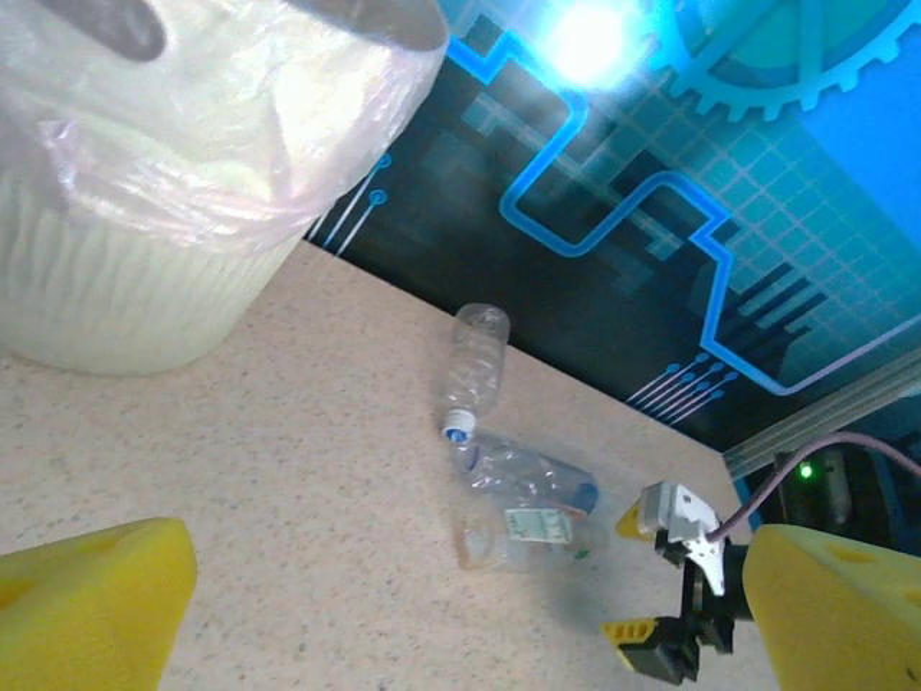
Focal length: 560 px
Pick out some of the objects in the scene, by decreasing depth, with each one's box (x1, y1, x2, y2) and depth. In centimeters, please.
clear plastic bottle: [442, 304, 511, 443]; 57.1 cm
clear plastic bottle: [450, 432, 600, 514]; 52.9 cm
clear plastic bottle: [452, 489, 610, 573]; 47.1 cm
white trash bin: [0, 0, 448, 376]; 25.4 cm

